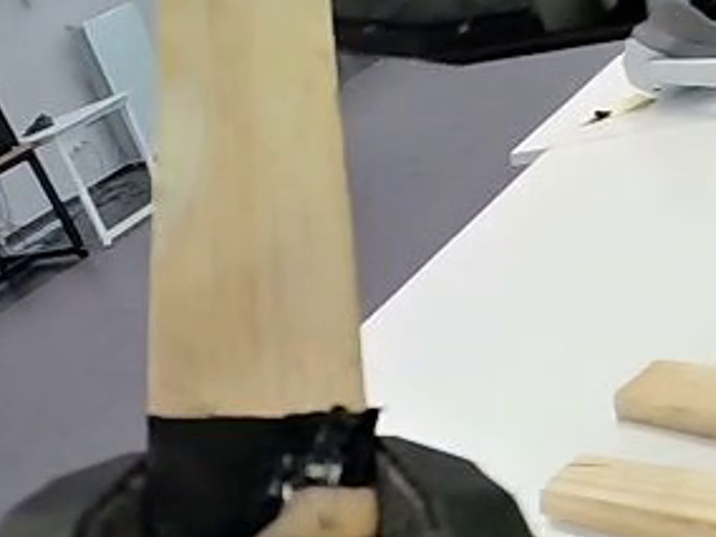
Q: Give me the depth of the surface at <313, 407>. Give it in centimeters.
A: 9.6cm.
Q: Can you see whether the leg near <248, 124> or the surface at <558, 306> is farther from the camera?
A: The surface at <558, 306>.
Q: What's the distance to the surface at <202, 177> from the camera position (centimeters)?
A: 11.7cm.
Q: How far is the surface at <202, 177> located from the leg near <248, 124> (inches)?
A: 0.5in.
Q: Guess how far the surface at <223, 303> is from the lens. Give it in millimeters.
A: 105mm.
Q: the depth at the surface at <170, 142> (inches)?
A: 4.7in.
